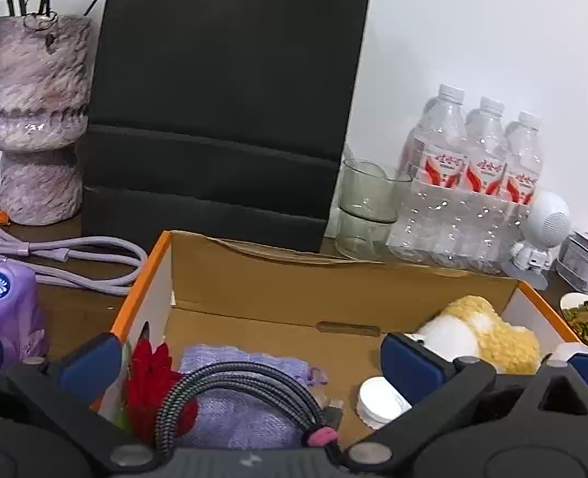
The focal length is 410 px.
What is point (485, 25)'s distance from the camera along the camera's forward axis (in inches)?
17.34

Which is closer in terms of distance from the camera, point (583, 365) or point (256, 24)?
point (583, 365)

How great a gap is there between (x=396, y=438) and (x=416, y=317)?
0.998 ft

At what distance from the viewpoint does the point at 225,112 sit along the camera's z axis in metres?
0.369

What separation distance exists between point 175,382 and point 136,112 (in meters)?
0.270

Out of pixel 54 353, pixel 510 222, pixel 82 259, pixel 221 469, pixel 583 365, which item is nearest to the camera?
pixel 221 469

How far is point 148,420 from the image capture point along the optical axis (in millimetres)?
175

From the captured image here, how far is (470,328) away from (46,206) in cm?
44.5

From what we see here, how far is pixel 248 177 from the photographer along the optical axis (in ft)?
1.292

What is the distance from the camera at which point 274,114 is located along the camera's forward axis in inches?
14.64

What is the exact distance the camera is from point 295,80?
36.0cm

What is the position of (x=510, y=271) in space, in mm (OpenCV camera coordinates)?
(322, 47, 544)

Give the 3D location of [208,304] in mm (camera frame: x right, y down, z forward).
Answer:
(-70, 54, 331)

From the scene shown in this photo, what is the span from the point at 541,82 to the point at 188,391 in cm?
58.0

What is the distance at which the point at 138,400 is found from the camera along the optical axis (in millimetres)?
179

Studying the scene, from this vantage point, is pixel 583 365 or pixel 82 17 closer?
pixel 583 365

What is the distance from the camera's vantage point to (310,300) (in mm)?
338

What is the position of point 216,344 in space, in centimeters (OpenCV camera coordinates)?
(-5.8, 8.1, 30.2)

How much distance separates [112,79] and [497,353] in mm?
414

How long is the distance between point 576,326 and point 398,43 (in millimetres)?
397

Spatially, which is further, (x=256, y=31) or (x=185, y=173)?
(x=185, y=173)

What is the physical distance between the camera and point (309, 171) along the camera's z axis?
1.290 feet

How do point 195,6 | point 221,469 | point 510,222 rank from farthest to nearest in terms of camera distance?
point 510,222 → point 195,6 → point 221,469
